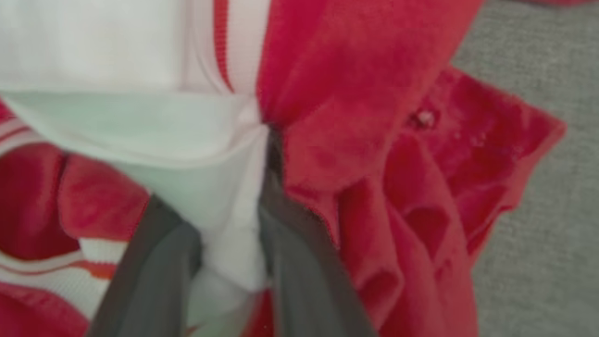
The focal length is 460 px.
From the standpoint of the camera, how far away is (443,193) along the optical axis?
0.344 feet

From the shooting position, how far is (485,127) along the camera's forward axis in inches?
4.36

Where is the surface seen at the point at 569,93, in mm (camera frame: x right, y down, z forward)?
(62, -18, 115)

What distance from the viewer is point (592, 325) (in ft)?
0.38

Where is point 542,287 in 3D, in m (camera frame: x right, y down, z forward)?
(0.053, 0.026, 0.115)

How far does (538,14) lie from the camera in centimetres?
11.6

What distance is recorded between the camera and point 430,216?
10.5 cm

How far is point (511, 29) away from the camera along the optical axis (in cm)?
11.5

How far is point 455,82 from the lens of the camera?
0.11 metres

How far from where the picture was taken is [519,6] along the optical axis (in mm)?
116

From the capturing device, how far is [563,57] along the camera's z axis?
0.379ft

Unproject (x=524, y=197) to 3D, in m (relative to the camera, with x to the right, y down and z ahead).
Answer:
(0.050, 0.006, 0.115)
